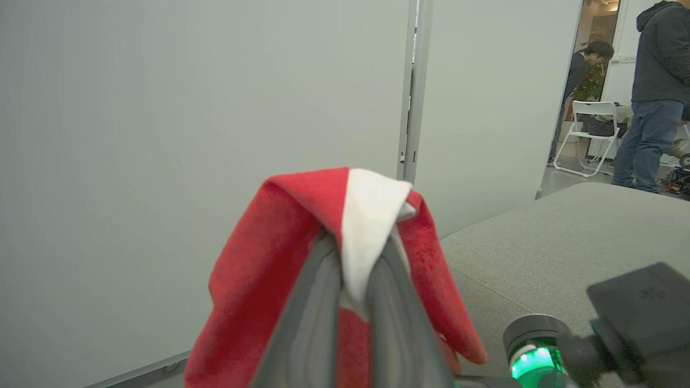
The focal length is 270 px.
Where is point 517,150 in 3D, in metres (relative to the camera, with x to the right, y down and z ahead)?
(0.739, -0.144, 1.117)

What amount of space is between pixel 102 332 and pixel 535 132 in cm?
157.5

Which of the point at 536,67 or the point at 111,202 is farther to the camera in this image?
the point at 536,67

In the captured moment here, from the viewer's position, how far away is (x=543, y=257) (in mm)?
502

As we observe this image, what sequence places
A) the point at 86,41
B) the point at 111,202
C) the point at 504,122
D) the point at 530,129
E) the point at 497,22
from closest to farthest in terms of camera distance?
the point at 86,41 < the point at 111,202 < the point at 497,22 < the point at 504,122 < the point at 530,129

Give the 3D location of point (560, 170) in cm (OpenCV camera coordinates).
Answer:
(246.8, -16.2, 295.8)

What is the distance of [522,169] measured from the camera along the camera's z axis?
118.4 cm

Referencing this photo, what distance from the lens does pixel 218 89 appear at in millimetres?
486

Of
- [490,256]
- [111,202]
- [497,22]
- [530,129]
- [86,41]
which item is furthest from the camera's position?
[530,129]

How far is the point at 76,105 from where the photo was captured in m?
0.385

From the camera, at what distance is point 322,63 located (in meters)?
0.580

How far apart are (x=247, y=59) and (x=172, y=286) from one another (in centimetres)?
49.0

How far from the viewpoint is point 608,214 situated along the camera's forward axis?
684 mm

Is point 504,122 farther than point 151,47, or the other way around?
point 504,122

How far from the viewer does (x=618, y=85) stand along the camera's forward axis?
9.332 feet

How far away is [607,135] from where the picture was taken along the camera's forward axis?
2640 mm

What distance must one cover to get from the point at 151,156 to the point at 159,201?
8.7 cm

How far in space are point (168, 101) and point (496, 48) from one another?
0.960 m

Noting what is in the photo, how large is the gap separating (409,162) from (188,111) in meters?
0.603

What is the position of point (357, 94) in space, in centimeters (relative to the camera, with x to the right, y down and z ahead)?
(3.0, -22.3, 65.4)

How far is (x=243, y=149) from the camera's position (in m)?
0.544

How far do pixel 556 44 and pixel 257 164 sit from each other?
1273mm

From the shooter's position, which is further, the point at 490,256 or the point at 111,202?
the point at 490,256
